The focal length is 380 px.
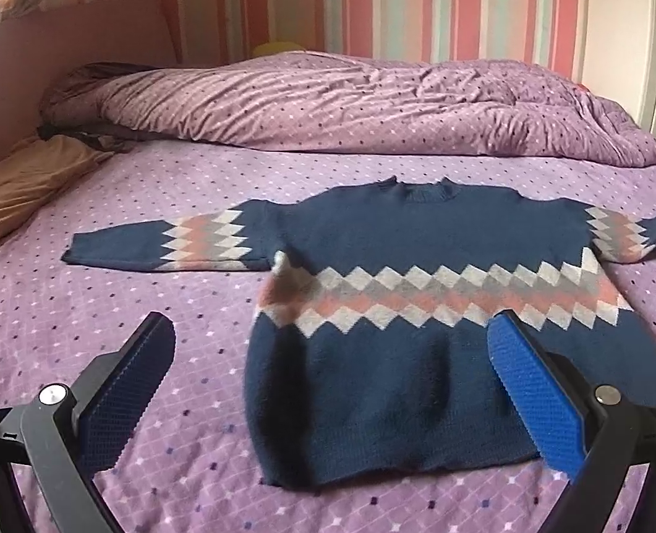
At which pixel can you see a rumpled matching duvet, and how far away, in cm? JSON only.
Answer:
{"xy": [360, 108], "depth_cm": 93.3}

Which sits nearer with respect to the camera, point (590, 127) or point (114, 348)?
point (114, 348)

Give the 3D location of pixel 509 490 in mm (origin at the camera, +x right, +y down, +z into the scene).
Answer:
(171, 224, 295)

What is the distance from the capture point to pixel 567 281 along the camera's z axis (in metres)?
0.519

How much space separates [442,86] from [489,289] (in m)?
0.747

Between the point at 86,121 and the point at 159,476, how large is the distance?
1.184 m

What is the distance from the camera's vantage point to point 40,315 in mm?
474

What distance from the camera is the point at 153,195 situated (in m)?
0.806

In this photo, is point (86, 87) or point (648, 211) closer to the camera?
point (648, 211)

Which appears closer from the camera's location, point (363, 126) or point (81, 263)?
point (81, 263)

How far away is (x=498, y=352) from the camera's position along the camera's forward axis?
11.1 centimetres

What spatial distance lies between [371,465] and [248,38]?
6.443 ft

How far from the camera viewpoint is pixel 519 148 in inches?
36.03

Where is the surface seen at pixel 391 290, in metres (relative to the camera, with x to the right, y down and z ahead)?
(0.088, 0.035, 0.531)

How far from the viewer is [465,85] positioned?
3.294 ft

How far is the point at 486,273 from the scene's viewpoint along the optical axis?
0.551 m

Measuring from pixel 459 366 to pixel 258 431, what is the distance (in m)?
0.227

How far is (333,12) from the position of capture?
1544 mm
